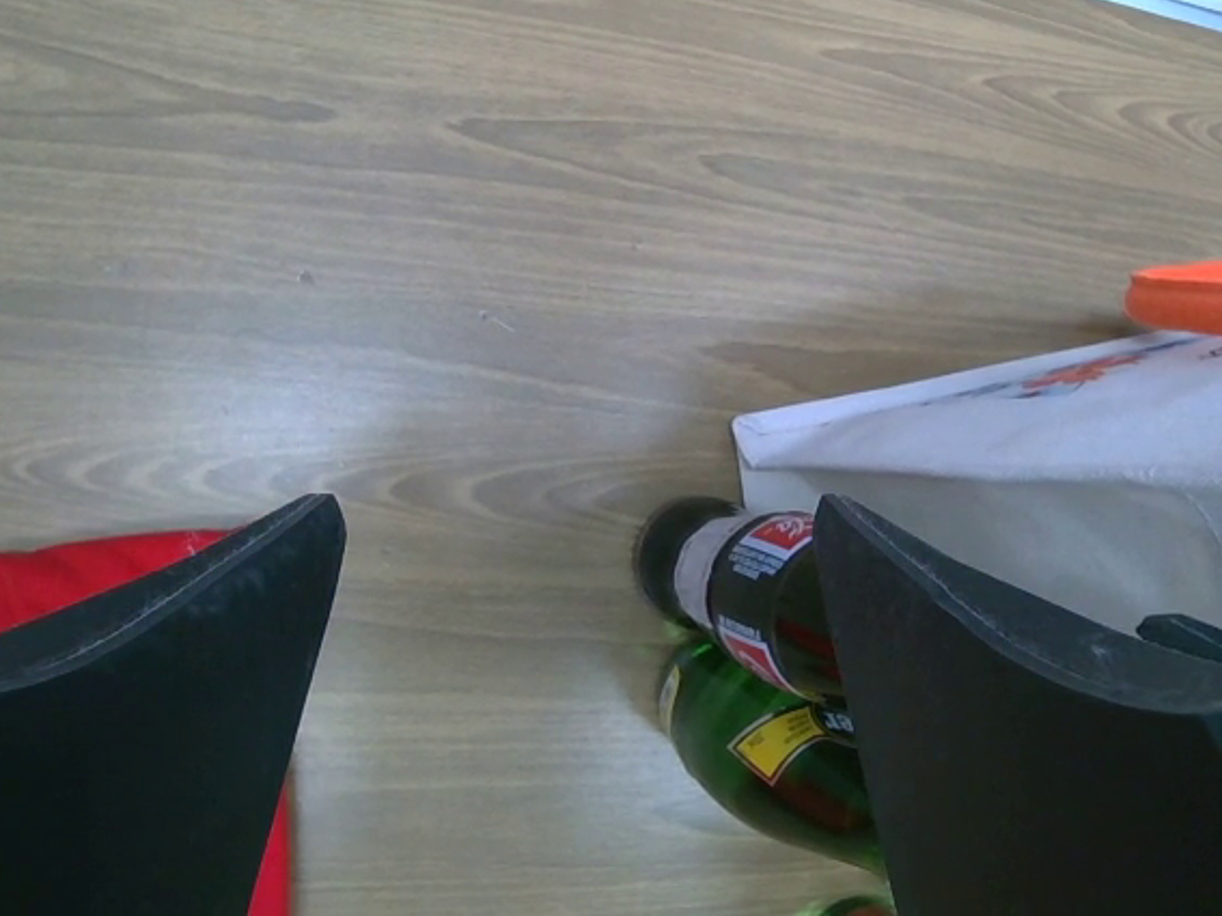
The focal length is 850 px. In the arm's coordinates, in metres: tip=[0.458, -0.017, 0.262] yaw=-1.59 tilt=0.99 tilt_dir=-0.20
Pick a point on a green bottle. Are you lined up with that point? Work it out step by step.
Green bottle: at (770, 753)
Where the gripper would land, going straight down: (455, 499)
Gap right in the picture: about 0.099 m
Gap up in the picture: about -0.087 m
Picture right, in the arm's axes = (cos(yaw), sin(yaw)) = (cos(-1.59), sin(-1.59)) = (-0.019, -1.000)
Picture up, in the arm's axes = (-sin(yaw), cos(yaw)) = (1.000, -0.019)
Move = gap right * picture right + gap up * picture up = 0.099 * (-0.019, -1.000) + (-0.087) * (1.000, -0.019) = (-0.089, -0.097) m
Goal = tip + move = (0.458, -0.017) + (-0.089, -0.097) = (0.369, -0.114) m
Distance to move = sqrt((-0.089)^2 + (-0.097)^2) = 0.132 m
Lined up (within 0.02 m)? 0.132 >= 0.02, so no
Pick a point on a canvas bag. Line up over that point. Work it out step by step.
Canvas bag: at (1115, 475)
Where the gripper would land, going straight down: (455, 499)
Gap right in the picture: about 0.136 m
Gap up in the picture: about 0.007 m
Picture right, in the arm's axes = (cos(yaw), sin(yaw)) = (cos(-1.59), sin(-1.59)) = (-0.019, -1.000)
Picture up, in the arm's axes = (-sin(yaw), cos(yaw)) = (1.000, -0.019)
Move = gap right * picture right + gap up * picture up = 0.136 * (-0.019, -1.000) + 0.007 * (1.000, -0.019) = (0.004, -0.136) m
Goal = tip + move = (0.458, -0.017) + (0.004, -0.136) = (0.462, -0.153) m
Distance to move = sqrt(0.004^2 + (-0.136)^2) = 0.136 m
Lined up before moving (within 0.02 m)? 0.136 >= 0.02, so no
